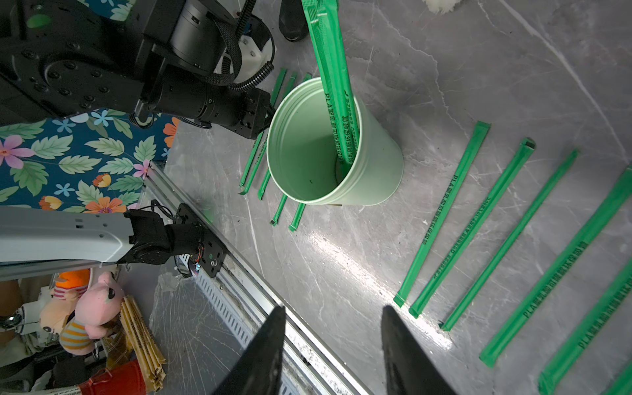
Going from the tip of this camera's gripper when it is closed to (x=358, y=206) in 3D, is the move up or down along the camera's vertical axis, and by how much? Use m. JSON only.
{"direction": "up", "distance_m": 0.031}

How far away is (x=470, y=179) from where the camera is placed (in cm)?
26.7

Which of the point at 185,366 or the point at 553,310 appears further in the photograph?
the point at 185,366

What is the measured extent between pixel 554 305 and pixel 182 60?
1.411 feet

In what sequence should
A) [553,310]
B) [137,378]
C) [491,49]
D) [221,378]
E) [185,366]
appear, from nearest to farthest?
[553,310] → [491,49] → [221,378] → [185,366] → [137,378]

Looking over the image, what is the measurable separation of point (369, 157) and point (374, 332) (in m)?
0.243

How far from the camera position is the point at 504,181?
0.822 ft

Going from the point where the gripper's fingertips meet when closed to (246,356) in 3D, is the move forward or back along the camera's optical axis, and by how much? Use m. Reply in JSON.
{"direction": "back", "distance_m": 0.029}

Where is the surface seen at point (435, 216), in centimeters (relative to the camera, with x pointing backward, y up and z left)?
(-28.1, -2.8, -13.9)

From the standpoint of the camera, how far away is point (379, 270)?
0.313 m

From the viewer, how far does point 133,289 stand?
2.167ft

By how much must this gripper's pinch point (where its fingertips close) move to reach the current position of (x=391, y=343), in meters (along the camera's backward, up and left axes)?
(0.018, 0.001, -0.022)

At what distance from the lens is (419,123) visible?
0.300 meters

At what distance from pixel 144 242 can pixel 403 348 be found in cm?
47.2

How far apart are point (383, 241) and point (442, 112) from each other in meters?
0.177

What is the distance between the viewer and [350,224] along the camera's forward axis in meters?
0.339

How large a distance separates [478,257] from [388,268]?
0.106m

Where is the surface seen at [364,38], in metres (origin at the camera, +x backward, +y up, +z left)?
(-0.350, 0.225, -0.060)

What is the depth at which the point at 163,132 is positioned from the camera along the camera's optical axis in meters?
0.661

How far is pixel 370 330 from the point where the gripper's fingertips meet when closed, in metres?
0.262

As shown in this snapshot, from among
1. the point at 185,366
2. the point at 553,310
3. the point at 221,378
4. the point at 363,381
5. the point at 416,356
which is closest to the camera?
the point at 416,356

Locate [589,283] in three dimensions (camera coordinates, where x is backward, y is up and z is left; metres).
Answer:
(-0.213, -0.083, -0.254)

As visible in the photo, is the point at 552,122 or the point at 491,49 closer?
the point at 552,122

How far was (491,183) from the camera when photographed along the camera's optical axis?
25.7 cm

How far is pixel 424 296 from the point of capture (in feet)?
0.922

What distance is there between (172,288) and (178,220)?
0.538 feet

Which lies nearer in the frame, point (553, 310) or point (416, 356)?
point (416, 356)
